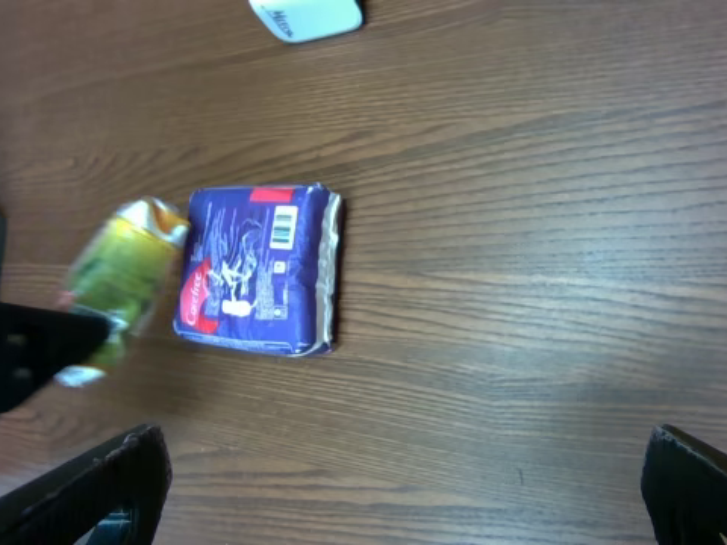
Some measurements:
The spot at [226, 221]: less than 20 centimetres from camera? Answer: no
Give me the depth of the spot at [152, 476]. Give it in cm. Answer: 9.4 centimetres
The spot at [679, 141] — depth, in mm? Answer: 314 millimetres
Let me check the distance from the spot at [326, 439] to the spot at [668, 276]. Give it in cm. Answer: 28.7 centimetres
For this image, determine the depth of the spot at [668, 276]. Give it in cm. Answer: 30.9 centimetres
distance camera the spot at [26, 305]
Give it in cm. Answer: 59.5 centimetres
